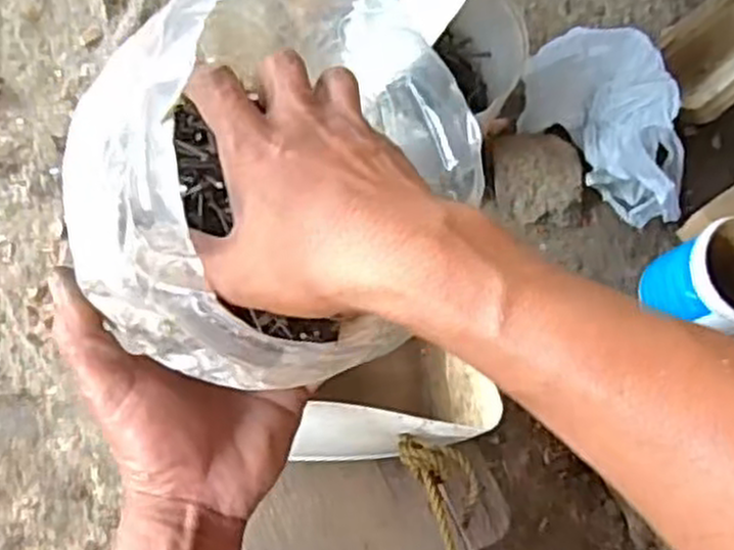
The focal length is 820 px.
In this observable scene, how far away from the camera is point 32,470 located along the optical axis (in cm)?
66.4

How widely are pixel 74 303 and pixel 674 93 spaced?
1.953ft

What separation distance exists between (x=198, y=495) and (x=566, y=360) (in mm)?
178

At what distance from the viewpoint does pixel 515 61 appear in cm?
74.1

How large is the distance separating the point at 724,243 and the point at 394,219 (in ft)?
1.877

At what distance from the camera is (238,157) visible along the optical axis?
33.3cm

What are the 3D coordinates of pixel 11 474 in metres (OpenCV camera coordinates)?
(-0.297, 0.167, 0.660)

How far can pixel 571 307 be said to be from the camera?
27.0 centimetres

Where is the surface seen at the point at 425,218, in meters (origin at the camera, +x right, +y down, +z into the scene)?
(0.021, -0.020, 0.296)

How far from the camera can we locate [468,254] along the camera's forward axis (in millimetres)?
283

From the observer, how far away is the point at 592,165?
80.1cm

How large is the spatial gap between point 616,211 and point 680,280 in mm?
109

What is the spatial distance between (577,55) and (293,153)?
21.84 inches

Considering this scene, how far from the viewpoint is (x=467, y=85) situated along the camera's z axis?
80.1 cm

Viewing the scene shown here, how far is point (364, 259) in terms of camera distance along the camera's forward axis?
29.0 centimetres

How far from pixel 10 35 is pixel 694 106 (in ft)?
2.264

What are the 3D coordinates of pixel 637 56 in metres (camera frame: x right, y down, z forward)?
(0.243, -0.196, 0.761)

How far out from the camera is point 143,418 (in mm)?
342
